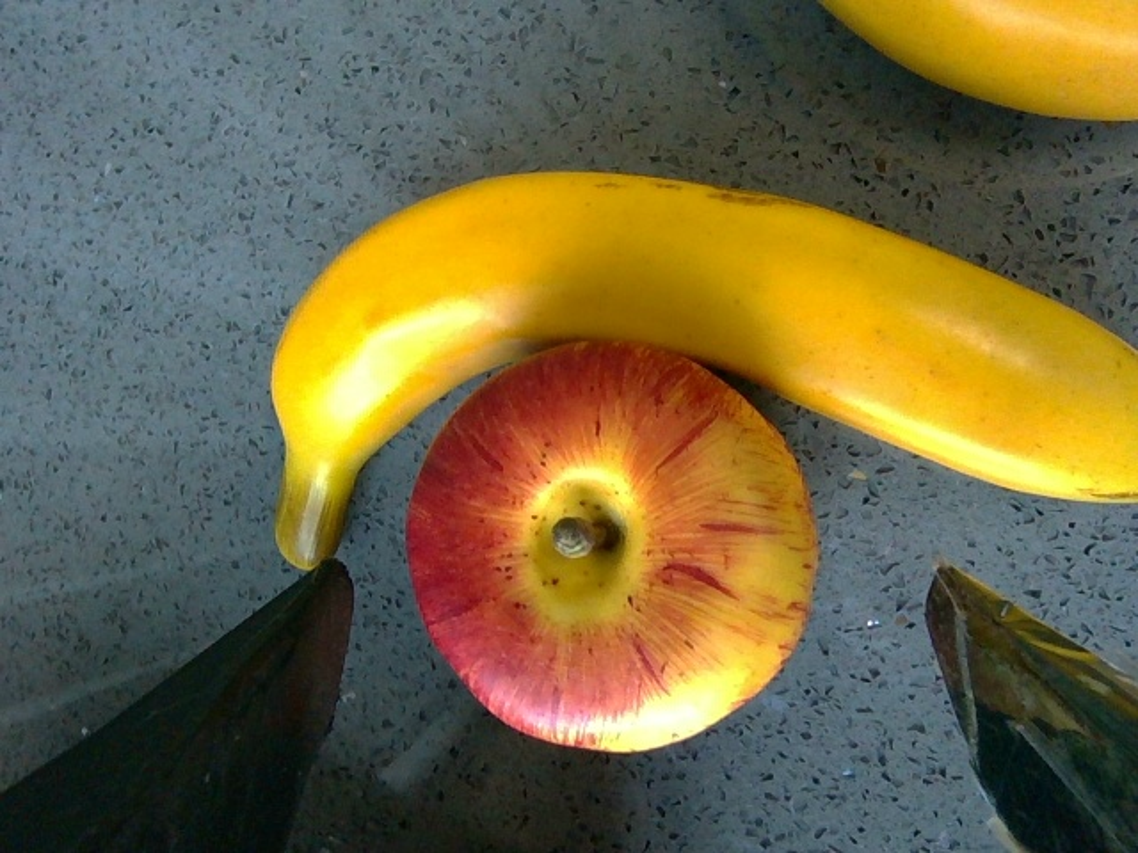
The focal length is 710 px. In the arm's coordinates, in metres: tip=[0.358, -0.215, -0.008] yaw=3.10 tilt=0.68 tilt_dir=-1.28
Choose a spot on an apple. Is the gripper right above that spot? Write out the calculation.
Apple: at (605, 542)
Spot straight below the gripper: (633, 583)
Offset right in the picture ≈ -0.005 m
Offset up in the picture ≈ 0.005 m
Picture right, in the arm's axes = (cos(yaw), sin(yaw)) = (cos(3.10), sin(3.10)) = (-0.999, 0.042)
Picture up, in the arm's axes = (-sin(yaw), cos(yaw)) = (-0.042, -0.999)
Move = offset right · picture right + offset up · picture up = -0.005 · (-0.999, 0.042) + 0.005 · (-0.042, -0.999) = (0.005, -0.005) m
New position = tip + move = (0.358, -0.215) + (0.005, -0.005) = (0.363, -0.220) m
Length of the move = √(0.005² + (-0.005)²) = 0.007 m
Lined up (within 0.02 m)? 0.007 < 0.02, so yes
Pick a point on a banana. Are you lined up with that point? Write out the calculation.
Banana: at (712, 302)
Spot straight below the gripper: (633, 583)
Offset right in the picture ≈ 0.011 m
Offset up in the picture ≈ 0.047 m
Picture right, in the arm's axes = (cos(yaw), sin(yaw)) = (cos(3.10), sin(3.10)) = (-0.999, 0.042)
Picture up, in the arm's axes = (-sin(yaw), cos(yaw)) = (-0.042, -0.999)
Move = offset right · picture right + offset up · picture up = 0.011 · (-0.999, 0.042) + 0.047 · (-0.042, -0.999) = (-0.013, -0.046) m
New position = tip + move = (0.358, -0.215) + (-0.013, -0.046) = (0.345, -0.261) m
Length of the move = √((-0.013)² + (-0.046)²) = 0.048 m
Lined up (within 0.02 m)? 0.048 ≥ 0.02, so no
